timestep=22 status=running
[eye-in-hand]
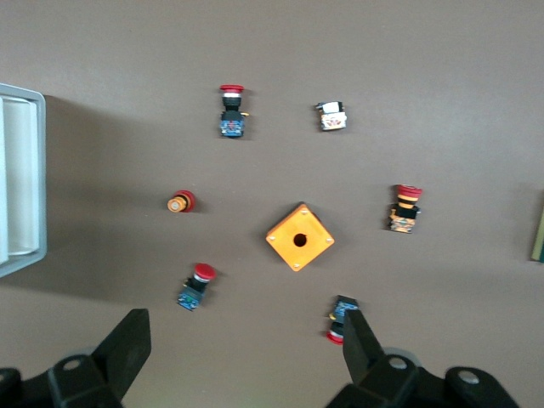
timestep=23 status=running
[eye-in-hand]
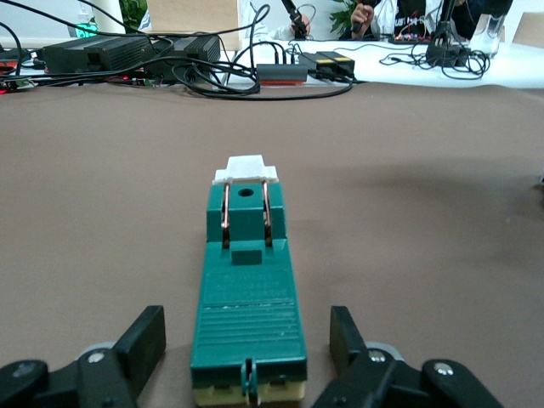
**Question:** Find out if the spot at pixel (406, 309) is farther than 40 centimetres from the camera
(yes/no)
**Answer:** no

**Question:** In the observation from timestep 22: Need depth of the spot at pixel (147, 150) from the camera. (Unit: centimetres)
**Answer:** 55.1

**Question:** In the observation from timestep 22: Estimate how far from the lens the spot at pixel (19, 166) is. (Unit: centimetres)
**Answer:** 52.2

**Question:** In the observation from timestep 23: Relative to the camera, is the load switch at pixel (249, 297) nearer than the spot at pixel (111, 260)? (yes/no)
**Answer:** yes

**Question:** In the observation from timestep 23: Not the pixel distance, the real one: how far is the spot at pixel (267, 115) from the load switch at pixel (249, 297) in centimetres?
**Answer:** 34.0

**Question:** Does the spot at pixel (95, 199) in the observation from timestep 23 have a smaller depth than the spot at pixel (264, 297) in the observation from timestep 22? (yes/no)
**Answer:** yes

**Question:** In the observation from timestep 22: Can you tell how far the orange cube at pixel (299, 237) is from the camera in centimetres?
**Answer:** 51.3

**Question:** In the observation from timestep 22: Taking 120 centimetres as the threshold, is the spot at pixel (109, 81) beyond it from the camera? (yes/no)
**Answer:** no

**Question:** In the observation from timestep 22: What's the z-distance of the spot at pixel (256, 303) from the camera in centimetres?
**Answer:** 59.4

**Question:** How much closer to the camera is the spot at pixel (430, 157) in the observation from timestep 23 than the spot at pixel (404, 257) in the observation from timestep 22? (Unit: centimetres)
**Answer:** 23.3

